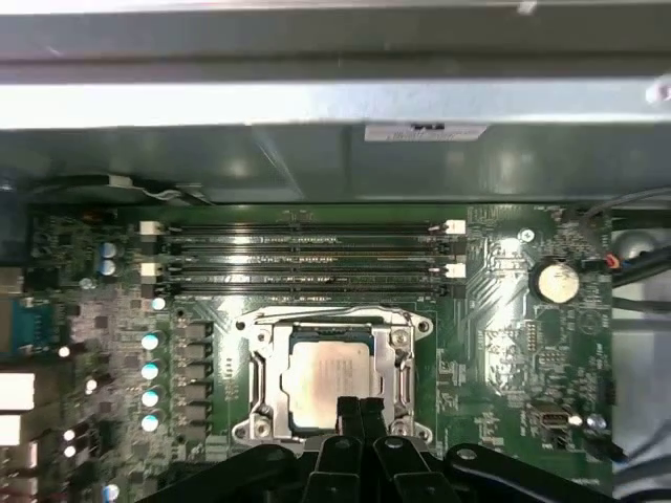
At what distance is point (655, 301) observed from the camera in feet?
0.734

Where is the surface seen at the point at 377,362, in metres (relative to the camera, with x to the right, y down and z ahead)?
(0.022, 0.052, 0.205)

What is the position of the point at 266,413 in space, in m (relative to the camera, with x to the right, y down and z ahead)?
(-0.034, 0.080, 0.211)

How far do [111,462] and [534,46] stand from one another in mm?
255

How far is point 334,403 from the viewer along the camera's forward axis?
20.5 centimetres

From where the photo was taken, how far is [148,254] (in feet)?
0.660

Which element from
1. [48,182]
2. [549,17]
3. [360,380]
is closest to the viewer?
[549,17]

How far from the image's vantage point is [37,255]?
214 mm

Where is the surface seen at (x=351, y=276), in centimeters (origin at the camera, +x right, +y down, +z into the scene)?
(1.0, 1.0, 21.2)

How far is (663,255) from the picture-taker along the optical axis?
21.6cm

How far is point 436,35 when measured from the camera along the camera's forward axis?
65mm

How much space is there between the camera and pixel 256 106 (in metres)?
0.066

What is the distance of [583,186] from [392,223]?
0.278 feet

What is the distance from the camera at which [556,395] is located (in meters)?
0.210

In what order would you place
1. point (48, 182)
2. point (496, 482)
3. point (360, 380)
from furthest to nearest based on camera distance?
1. point (360, 380)
2. point (48, 182)
3. point (496, 482)

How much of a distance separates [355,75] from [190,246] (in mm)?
169

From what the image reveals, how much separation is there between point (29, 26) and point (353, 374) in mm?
179

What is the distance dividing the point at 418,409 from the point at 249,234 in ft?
0.410

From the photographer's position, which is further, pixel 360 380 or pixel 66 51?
pixel 360 380

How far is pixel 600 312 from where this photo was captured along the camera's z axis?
0.209 m

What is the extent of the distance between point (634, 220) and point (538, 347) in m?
0.090

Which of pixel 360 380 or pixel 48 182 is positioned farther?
pixel 360 380
